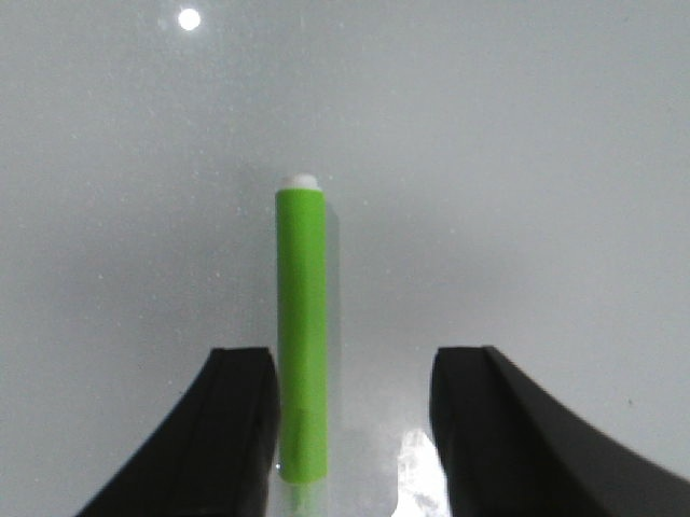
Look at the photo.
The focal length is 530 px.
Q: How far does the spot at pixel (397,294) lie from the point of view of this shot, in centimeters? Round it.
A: Approximately 18 cm.
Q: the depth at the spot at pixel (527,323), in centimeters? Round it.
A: I'd say 18 cm.
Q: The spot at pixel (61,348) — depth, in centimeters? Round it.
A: The spot at pixel (61,348) sits about 18 cm away.
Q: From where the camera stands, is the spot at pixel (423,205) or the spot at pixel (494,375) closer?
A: It's the spot at pixel (494,375).
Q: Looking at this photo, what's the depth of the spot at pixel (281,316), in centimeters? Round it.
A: 17 cm, roughly.
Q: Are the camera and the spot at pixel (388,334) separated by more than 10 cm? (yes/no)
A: yes
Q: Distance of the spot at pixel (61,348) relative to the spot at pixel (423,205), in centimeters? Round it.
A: approx 13 cm
